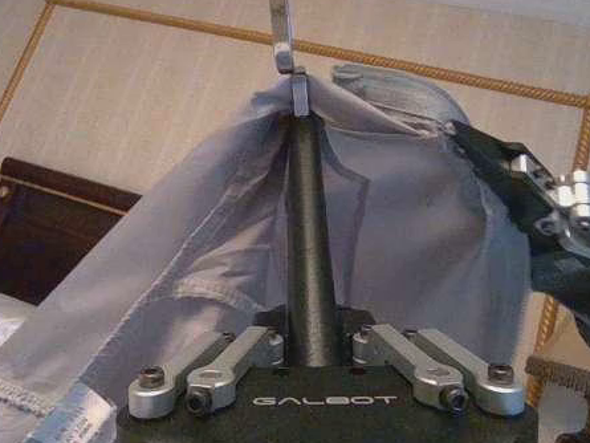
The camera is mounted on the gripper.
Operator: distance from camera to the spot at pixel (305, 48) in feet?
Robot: I'd estimate 6.9 ft.
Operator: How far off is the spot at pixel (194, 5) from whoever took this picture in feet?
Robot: Roughly 7.4 ft.
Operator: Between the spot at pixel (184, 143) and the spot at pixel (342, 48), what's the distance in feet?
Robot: Around 2.4 ft.
